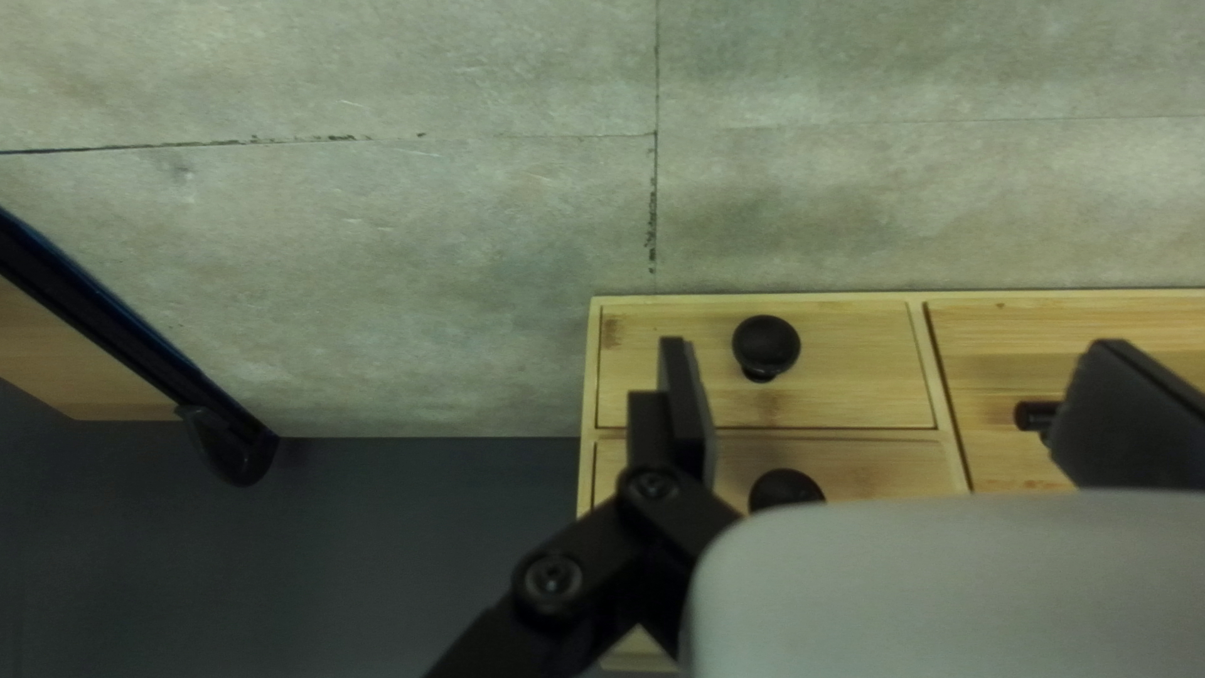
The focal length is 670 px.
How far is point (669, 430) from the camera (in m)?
0.118
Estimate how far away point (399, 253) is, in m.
0.337
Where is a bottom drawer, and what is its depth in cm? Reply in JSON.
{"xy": [863, 469], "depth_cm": 29.1}
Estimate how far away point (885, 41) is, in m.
0.228
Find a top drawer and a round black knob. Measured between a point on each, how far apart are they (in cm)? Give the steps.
Top drawer: at (851, 387), depth ≈ 31.2 cm
Round black knob: at (763, 338), depth ≈ 30.2 cm
Offset across the image ≈ 4.9 cm
Depth offset = 31.2 - 30.2 = 1.0 cm
Straight-line distance = √(offset across the image² + depth offset²) = √(4.9² + 1.0²) = 5.0 cm
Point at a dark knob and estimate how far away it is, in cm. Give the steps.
Position in the image: (784, 486)
Opposite edges: (750, 493), (815, 482)
Size in the image = √((815 - 750)² + (493 - 482)²) = 66 px
Physical size ≈ 2.6 cm
Depth = focal length · physical size / size in the image = 670 · 2.6 / 66 = 26.4 cm
